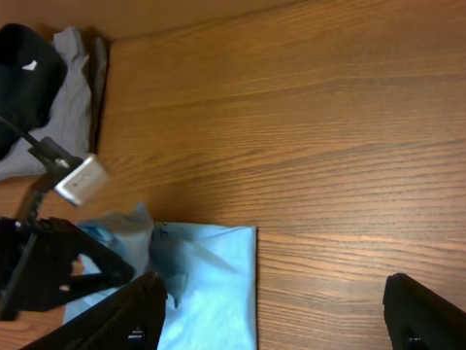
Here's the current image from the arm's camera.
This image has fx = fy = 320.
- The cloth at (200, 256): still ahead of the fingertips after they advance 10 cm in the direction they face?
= Yes.
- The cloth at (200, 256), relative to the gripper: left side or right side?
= left
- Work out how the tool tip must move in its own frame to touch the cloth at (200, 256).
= Left by 9.8 cm, down by 19.7 cm, forward by 25.7 cm.
